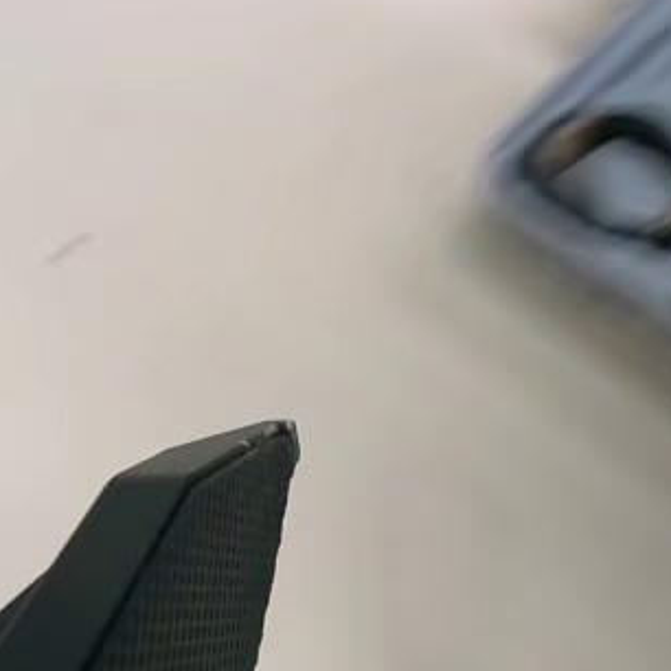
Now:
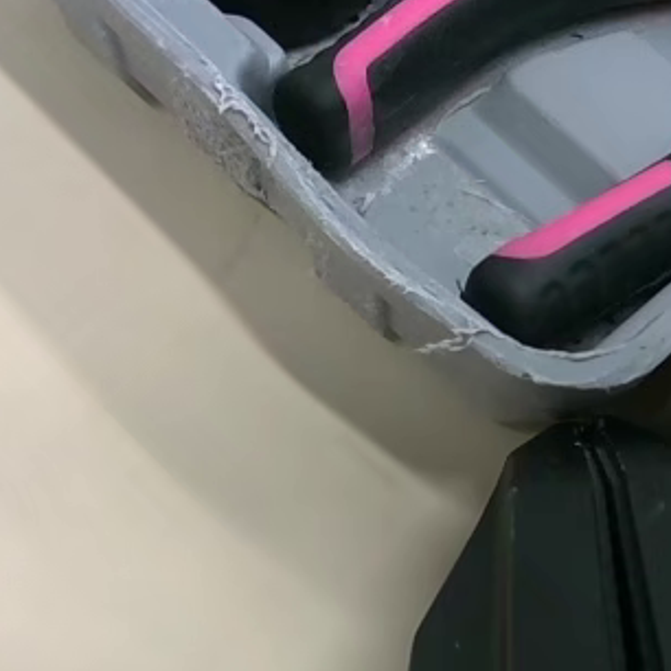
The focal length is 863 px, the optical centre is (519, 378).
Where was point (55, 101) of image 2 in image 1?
[545, 309]
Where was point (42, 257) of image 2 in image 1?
[580, 404]
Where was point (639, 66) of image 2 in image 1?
out of view
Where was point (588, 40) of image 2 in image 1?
out of view
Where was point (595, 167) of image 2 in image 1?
out of view
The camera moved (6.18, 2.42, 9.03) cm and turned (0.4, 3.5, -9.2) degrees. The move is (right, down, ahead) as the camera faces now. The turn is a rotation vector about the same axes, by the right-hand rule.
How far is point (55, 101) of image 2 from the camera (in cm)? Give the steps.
Same point in image 1: (545, 309)
Lens distortion: small
Corrected for the turn = (545, 309) rotated by (-0.4, -3.5, 9.2) degrees = (503, 316)
Disparity in x = 503 - 55 = 448 px
Pixels from centre = 503 - 519 = -16 px
Depth = (focal length * move right - pixels from centre * move ahead) / disparity = (863 * 6.18 - (-16) * 9.03) / 448 = (5333.34 - (-144.48)) / 448 = 5477.82 / 448 = 12.2 cm
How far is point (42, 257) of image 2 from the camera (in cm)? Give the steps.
Same point in image 1: (580, 404)
Lens distortion: small
Corrected for the turn = (580, 404) rotated by (-0.4, -3.5, 9.2) degrees = (522, 415)
Disparity in x = 522 - 42 = 480 px
Pixels from centre = 522 - 519 = 3 px
Depth = (focal length * move right - pixels from centre * move ahead) / disparity = (863 * 6.18 - 3 * 9.03) / 480 = (5333.34 - 27.09) / 480 = 5306.25 / 480 = 11.1 cm
